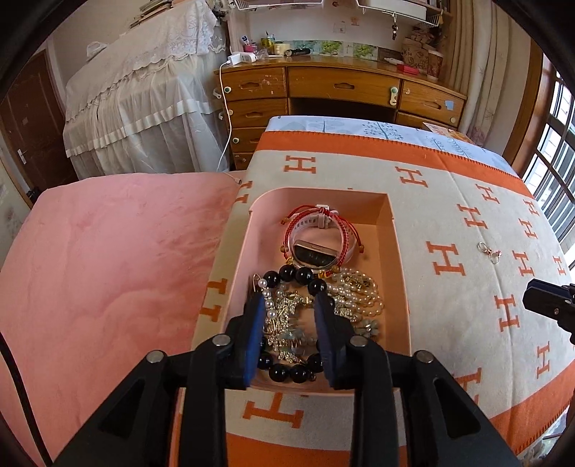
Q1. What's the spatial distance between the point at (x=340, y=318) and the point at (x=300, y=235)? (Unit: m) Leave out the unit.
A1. 0.146

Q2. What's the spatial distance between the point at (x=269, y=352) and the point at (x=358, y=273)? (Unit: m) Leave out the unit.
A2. 0.107

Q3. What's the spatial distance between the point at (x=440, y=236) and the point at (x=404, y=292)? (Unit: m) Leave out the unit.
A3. 0.139

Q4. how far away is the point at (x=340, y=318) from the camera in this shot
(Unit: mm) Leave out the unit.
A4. 93

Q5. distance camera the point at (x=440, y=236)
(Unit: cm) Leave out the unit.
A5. 22.3

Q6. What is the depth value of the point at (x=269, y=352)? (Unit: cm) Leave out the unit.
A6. 15.9

